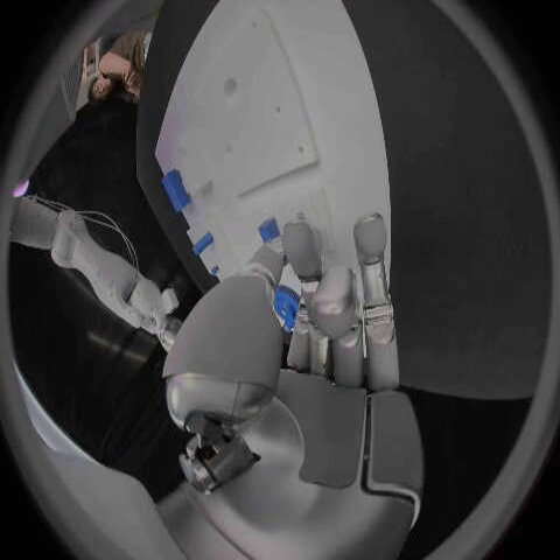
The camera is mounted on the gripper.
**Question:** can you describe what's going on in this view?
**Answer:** a grey robotic hand is reaching over a pale board with a few blue pieces on and around it. another robot arm is off to the left, and a person is partly visible in the top left corner. the surroundings are mostly dark.

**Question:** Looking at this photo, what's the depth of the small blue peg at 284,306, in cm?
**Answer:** The depth is 23 cm.

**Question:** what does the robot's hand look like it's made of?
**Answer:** it looks like a mix of metal and smooth grey plastic.

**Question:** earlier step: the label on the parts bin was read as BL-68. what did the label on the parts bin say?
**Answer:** it said BL-68

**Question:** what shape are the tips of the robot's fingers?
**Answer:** they're rounded, kind of like smooth ovals.

